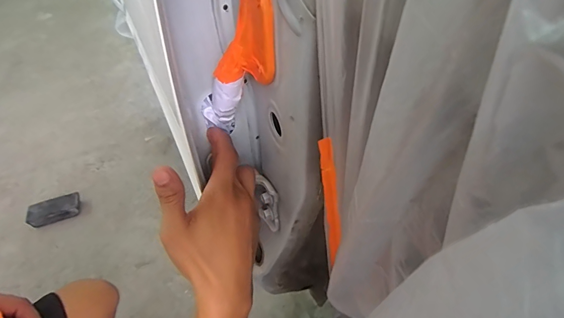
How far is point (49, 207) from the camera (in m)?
1.053
